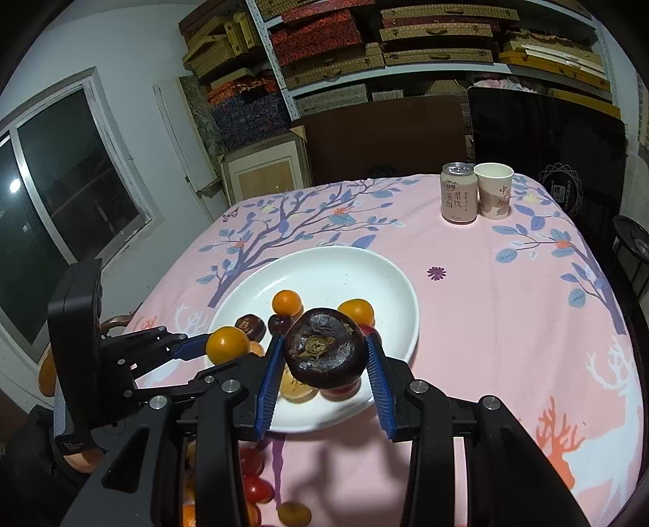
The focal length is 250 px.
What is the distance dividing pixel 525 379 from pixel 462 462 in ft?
0.329

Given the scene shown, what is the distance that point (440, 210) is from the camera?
16.29 inches

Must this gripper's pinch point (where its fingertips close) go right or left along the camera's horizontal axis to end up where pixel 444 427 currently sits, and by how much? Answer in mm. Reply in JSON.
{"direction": "right", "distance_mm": 34}

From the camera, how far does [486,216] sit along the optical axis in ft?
1.193

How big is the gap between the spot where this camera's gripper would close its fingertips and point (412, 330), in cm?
12.8

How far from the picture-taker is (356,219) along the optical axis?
460 millimetres

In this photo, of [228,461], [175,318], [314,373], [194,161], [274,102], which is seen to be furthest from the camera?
[194,161]

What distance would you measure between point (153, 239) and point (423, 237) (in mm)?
1430

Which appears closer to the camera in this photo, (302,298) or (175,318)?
(302,298)

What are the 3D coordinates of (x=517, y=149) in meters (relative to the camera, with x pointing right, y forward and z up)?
(0.868, 0.774, 0.576)

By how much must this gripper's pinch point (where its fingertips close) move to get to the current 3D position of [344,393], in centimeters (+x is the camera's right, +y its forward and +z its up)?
(1.6, 8.2, -7.0)

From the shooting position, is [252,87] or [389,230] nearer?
[389,230]

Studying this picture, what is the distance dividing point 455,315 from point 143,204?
1.596 m

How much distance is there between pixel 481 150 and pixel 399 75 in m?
0.546

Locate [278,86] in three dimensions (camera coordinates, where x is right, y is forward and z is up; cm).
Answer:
(-28.8, 117.6, 115.6)

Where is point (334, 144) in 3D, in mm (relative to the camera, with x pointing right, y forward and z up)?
(43, 1197, 701)

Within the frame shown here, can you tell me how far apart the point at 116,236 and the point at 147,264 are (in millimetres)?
269

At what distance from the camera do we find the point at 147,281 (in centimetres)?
117.6

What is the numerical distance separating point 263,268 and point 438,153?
110.8 cm

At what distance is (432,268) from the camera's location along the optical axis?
322mm

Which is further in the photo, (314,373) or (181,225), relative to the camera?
(181,225)

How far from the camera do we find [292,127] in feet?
3.970

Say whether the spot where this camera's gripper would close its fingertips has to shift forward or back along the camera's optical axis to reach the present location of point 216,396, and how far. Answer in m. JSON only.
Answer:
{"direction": "back", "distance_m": 0.060}

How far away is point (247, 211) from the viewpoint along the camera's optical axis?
2.125 ft

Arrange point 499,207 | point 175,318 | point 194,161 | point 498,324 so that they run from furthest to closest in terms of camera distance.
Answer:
point 194,161, point 175,318, point 499,207, point 498,324

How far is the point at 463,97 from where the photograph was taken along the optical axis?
31.56 inches

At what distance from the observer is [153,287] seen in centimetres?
120.6
